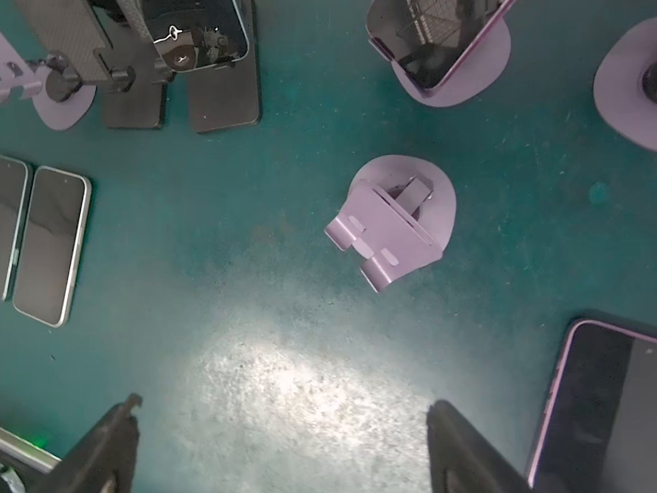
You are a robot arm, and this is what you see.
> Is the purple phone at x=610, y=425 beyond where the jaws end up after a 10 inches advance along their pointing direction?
No
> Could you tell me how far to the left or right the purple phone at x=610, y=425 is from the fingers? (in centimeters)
right 21.7
